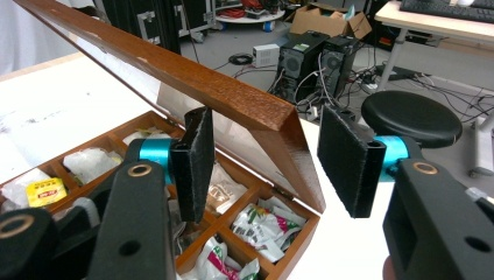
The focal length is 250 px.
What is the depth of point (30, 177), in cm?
25.2
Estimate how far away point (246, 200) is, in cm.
23.9
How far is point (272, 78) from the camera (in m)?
1.952
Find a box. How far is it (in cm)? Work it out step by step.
Position in the image: (318, 18)
Endpoints: (293, 17), (368, 22)
Apparent size = √((368 − 293)² + (22 − 17)²) = 75 px
Real size ≈ 66.6 cm
Depth = focal length × real size ÷ apparent size = 250 × 66.6 ÷ 75 = 222.0 cm
